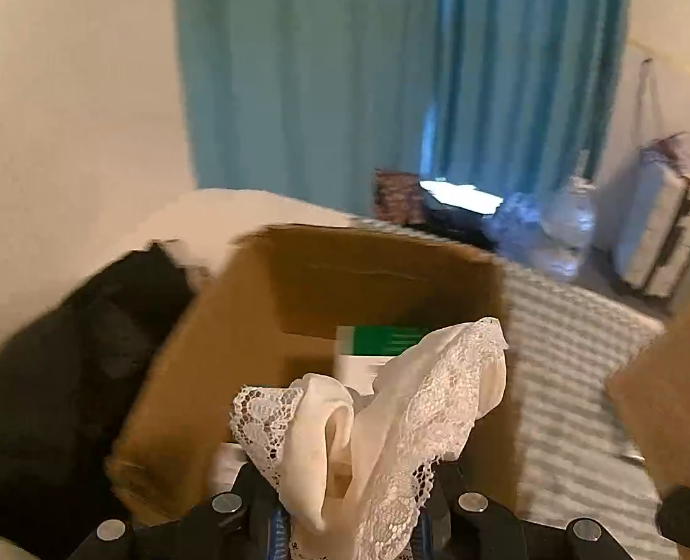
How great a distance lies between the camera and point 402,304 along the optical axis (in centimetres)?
37.8

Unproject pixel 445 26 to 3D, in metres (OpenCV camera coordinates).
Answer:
(0.500, -1.321, 1.641)

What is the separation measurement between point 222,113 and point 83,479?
2.518ft

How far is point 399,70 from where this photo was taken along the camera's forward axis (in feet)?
4.990

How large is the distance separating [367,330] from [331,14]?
101.4 cm

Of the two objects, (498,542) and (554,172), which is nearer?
(498,542)

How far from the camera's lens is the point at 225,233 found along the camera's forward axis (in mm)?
601

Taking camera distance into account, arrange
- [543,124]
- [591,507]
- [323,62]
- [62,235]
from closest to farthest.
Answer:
[591,507] → [62,235] → [323,62] → [543,124]

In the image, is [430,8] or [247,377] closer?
[247,377]

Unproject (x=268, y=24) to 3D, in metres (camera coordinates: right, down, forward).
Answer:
(-0.177, -0.615, 0.768)

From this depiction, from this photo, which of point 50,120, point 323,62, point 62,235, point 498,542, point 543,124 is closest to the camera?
point 498,542

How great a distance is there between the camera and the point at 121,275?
0.438m

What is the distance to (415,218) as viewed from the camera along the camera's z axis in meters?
1.735

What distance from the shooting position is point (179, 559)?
0.055 metres

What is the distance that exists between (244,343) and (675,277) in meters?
1.846

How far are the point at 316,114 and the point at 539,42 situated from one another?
4.403 feet

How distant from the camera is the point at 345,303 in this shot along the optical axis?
0.399 meters

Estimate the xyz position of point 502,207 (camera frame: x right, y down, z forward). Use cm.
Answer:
(70.1, -34.1, 162.7)

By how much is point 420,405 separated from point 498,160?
2.155 m

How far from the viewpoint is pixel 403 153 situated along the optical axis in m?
1.867

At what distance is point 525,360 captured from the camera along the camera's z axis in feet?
1.354

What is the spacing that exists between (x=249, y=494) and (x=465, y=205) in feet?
6.702

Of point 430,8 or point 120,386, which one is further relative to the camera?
point 430,8
